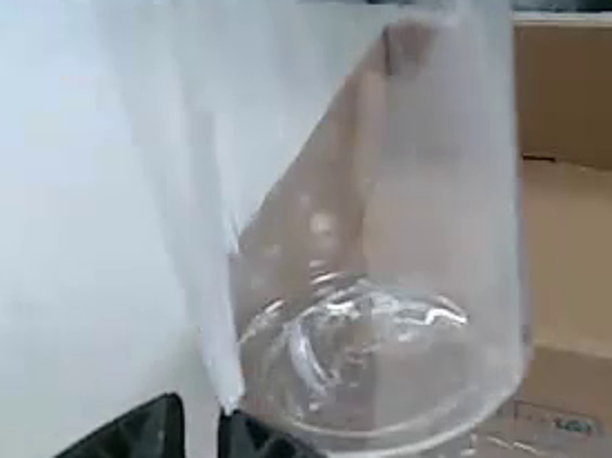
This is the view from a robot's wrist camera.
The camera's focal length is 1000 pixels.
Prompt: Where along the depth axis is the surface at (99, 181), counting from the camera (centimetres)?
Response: 43.2 centimetres.

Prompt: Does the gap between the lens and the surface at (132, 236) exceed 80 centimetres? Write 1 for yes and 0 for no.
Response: 0

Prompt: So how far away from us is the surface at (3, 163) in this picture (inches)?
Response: 18.1 inches.

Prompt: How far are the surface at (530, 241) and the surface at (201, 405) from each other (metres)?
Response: 0.126 metres.

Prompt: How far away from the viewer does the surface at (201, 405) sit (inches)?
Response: 11.7 inches.

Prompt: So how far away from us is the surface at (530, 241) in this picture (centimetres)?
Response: 34.2 centimetres.

